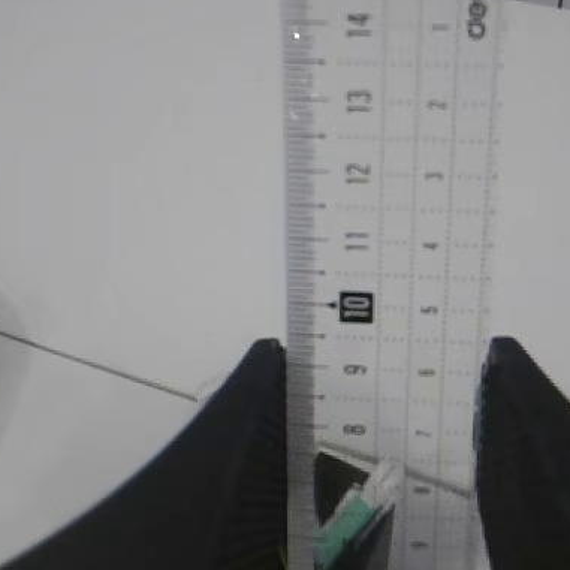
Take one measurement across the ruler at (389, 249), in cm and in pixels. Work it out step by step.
True size ≈ 3.2 cm
Edges: (287, 247), (491, 252)
Apparent size = sqrt((491 - 287)^2 + (252 - 247)^2) = 204 px
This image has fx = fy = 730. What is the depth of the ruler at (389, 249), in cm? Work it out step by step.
Distance from the camera = focal length * true size / apparent size = 730 * 3.2 / 204 = 11.5 cm
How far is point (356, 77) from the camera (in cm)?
10.9
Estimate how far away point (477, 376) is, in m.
0.117
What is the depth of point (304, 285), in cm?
11.6
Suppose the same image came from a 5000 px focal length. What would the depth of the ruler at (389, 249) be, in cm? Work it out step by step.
Distance from the camera = focal length * true size / apparent size = 5000 * 3.2 / 204 = 78.4 cm
